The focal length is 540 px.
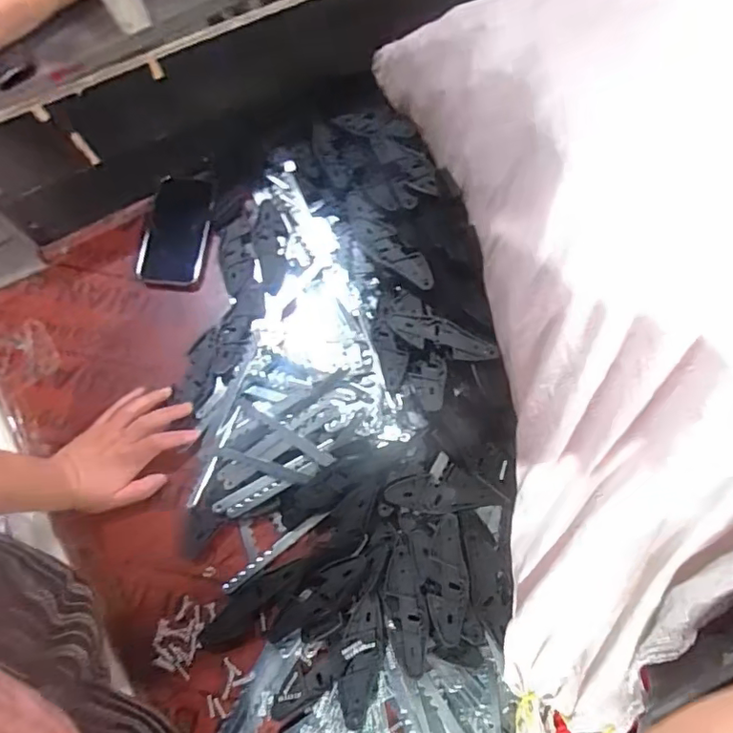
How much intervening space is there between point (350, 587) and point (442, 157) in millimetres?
471

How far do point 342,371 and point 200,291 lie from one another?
213 mm

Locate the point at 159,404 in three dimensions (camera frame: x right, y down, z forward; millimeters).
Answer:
(-222, 48, 646)

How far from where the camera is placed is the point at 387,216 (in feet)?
2.15

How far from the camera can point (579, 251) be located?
0.46 m

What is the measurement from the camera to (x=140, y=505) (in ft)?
2.05

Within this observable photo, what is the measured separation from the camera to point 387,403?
1.975 ft

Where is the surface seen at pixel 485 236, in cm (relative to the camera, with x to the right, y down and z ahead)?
(12.6, -13.1, 56.0)

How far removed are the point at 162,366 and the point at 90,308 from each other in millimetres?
127

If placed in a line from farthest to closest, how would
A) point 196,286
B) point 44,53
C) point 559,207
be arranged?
point 44,53 → point 196,286 → point 559,207

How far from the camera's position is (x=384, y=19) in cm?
70.2

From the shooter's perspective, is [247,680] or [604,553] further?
[247,680]

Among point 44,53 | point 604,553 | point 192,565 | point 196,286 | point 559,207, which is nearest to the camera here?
point 604,553

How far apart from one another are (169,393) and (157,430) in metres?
0.05

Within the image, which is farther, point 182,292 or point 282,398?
point 182,292

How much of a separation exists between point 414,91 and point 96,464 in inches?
20.95

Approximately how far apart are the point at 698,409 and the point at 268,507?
44.1cm

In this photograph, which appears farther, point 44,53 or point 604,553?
point 44,53

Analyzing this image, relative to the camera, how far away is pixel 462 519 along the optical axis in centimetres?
53.6

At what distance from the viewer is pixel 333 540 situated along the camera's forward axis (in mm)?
566

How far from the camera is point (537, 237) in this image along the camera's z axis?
0.49 metres

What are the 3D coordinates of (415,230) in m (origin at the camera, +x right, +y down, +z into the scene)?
(0.061, -0.151, 0.636)

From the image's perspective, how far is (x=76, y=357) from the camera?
0.70 meters
